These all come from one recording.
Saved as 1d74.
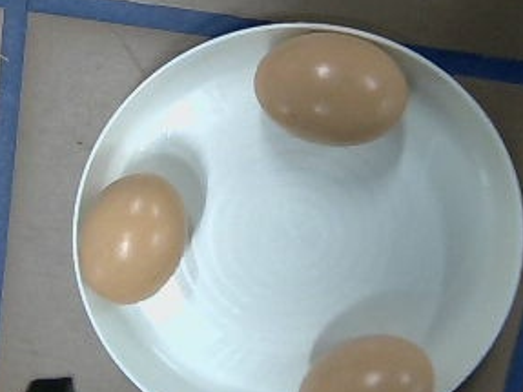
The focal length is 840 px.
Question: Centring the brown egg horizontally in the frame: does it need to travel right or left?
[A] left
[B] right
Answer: [B] right

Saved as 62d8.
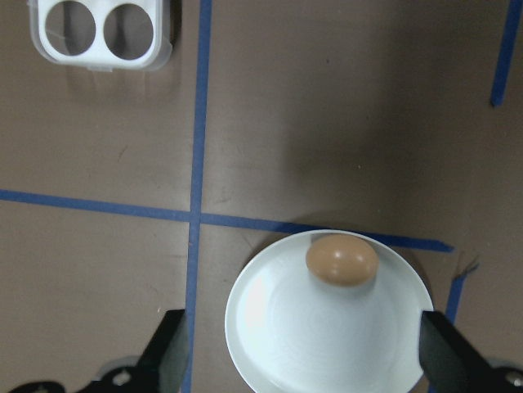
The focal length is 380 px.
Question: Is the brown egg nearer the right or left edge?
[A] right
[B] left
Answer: [A] right

